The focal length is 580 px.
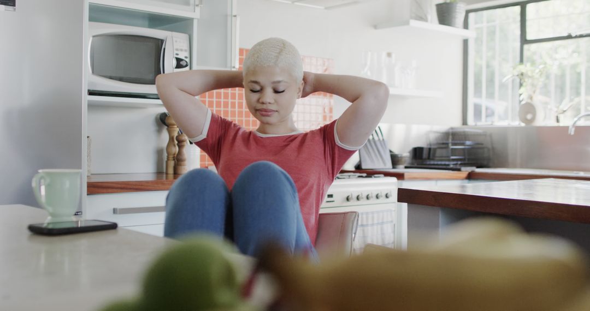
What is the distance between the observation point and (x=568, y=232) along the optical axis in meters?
1.76

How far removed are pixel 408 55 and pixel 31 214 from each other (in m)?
3.84

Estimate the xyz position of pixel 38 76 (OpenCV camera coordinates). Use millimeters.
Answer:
(-1114, -343, 2533)

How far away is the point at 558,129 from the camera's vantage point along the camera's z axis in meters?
4.35

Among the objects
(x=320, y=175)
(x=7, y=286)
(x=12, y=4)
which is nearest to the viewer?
(x=7, y=286)

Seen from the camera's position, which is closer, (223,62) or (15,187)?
(15,187)

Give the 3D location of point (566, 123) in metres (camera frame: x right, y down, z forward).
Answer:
(2.04, -0.24, 4.38)

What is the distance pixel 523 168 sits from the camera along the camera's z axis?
4.52 m

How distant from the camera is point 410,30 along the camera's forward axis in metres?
4.35

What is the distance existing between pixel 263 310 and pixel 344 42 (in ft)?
13.3

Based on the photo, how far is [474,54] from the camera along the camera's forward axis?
5004mm

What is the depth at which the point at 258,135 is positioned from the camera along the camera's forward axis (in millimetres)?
1866

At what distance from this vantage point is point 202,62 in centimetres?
327

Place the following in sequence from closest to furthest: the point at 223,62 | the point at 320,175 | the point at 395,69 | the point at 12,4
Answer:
the point at 320,175, the point at 12,4, the point at 223,62, the point at 395,69

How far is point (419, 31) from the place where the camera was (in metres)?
4.39

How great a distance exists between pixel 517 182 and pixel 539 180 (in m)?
0.19

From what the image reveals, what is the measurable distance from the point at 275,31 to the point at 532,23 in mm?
2199

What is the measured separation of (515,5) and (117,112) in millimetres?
3308

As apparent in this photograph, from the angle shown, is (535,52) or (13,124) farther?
(535,52)

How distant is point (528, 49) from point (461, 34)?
59 centimetres

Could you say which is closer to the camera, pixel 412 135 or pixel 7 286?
pixel 7 286

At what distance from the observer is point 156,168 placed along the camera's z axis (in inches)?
132

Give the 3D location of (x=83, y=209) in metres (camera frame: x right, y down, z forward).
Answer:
(-0.92, 0.23, 2.53)
